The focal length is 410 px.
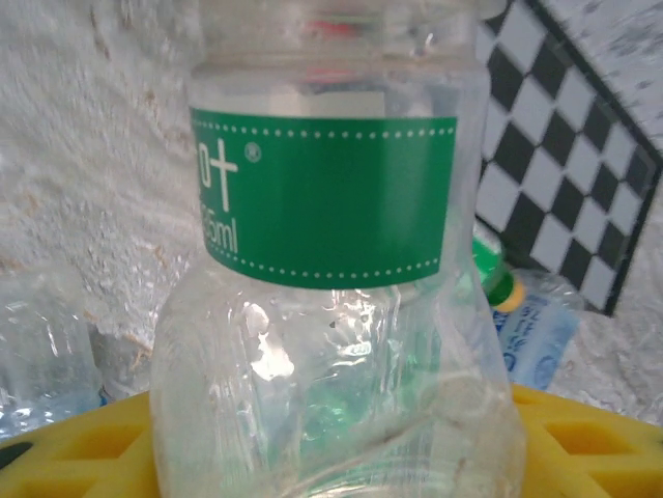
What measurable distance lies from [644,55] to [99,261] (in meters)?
0.523

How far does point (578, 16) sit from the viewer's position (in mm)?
401

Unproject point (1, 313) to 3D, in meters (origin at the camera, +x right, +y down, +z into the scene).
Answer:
(-0.174, 0.033, 0.209)

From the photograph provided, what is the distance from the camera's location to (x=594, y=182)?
1.202ft

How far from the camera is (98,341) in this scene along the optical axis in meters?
0.230

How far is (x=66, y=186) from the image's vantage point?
21.8cm

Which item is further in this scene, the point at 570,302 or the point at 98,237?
the point at 570,302

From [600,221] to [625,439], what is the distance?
374mm

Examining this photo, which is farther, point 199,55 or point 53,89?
point 199,55

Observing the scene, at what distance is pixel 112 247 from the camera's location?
0.231m

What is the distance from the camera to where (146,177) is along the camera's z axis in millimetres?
236

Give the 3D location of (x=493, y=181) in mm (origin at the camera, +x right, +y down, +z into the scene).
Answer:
(119, -52, 308)

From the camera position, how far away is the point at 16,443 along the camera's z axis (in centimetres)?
6.4

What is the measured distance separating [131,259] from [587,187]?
1.224 ft

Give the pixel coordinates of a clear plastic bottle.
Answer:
(326, 343)

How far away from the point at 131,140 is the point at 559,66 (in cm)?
33.3

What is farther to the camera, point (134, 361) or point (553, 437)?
point (134, 361)

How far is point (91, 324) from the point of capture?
22.8 cm
